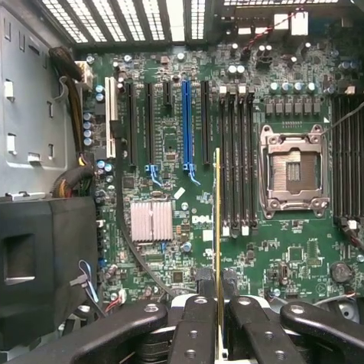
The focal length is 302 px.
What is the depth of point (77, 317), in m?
0.282
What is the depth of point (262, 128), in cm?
33.7
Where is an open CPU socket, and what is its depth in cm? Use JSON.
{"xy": [293, 167], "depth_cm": 33.5}
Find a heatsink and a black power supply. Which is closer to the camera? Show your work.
Heatsink: pixel (152, 221), depth ≈ 33.2 cm
Black power supply: pixel (21, 261), depth ≈ 20.7 cm
Comparison: 20.7 < 33.2
Answer: black power supply
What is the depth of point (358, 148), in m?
0.335
